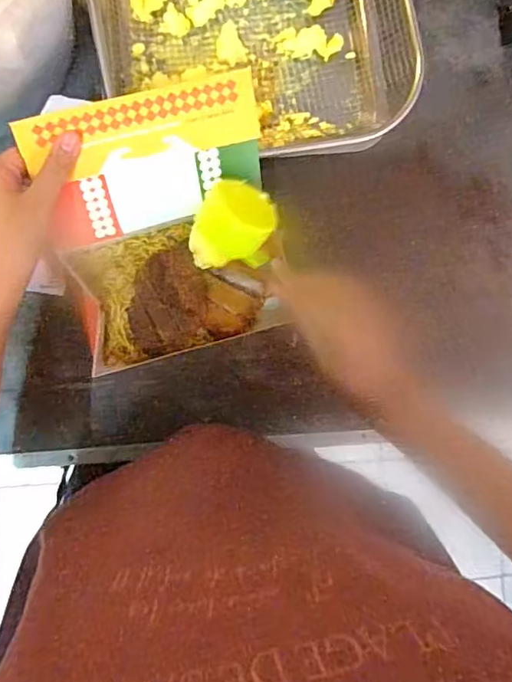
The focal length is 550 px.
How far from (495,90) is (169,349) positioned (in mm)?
410

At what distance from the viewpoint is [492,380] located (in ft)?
1.834

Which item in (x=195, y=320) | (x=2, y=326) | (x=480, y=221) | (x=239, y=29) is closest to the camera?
(x=2, y=326)

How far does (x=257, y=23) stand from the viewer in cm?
49.7

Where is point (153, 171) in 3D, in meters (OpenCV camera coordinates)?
(-0.080, -0.134, 0.406)

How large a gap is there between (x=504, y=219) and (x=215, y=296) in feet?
1.007

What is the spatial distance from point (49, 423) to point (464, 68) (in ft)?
1.683

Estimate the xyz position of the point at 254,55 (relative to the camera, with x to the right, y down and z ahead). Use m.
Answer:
(-0.002, -0.277, 0.496)

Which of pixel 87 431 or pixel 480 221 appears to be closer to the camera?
pixel 87 431

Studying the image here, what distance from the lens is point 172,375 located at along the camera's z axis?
19.97 inches

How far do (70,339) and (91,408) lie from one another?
0.064 meters

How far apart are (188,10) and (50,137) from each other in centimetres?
22.2

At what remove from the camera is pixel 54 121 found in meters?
0.361

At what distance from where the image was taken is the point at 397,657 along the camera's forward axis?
0.738 ft

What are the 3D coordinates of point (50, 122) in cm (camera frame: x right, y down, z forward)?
(-14.5, -15.6, 36.0)

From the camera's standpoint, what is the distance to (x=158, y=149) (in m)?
0.395

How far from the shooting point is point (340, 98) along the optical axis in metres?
0.506

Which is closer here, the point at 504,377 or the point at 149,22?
the point at 149,22

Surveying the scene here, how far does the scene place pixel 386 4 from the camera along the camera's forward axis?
49.3 cm

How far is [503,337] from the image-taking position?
1.837 feet

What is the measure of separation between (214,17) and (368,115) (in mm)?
175

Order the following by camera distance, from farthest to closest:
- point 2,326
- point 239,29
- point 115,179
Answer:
point 239,29 → point 115,179 → point 2,326

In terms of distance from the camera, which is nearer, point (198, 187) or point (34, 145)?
point (34, 145)
